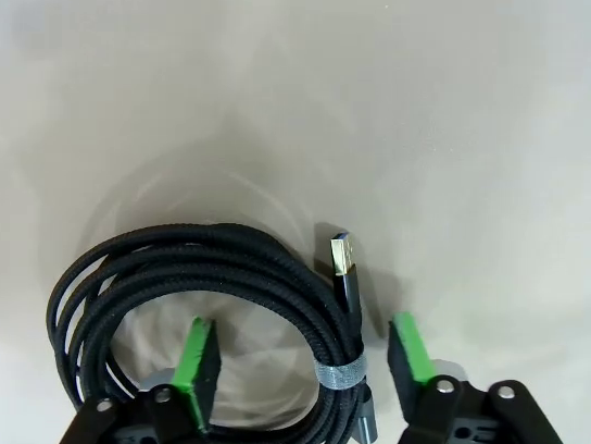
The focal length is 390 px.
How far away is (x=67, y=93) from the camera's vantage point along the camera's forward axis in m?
0.119

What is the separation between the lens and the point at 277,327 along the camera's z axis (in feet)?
0.495

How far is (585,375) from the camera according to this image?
0.170 metres

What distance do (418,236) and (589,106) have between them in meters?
0.091

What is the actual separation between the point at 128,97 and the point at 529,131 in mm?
143

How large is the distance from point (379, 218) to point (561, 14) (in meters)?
0.108

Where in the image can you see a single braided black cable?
(208, 278)

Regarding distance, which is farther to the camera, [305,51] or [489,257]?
[489,257]

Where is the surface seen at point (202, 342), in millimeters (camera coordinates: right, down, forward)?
(-32, 41, 129)

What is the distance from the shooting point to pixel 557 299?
5.93 inches

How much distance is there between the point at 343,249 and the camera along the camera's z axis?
0.133 meters

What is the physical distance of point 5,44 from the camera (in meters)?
0.110

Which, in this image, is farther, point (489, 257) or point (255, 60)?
point (489, 257)

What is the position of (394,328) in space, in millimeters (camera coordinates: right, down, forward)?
(36, 38, 136)

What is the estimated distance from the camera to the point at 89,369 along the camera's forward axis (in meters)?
0.134

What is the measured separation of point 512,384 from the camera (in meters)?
0.095

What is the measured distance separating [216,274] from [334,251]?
4.0 centimetres
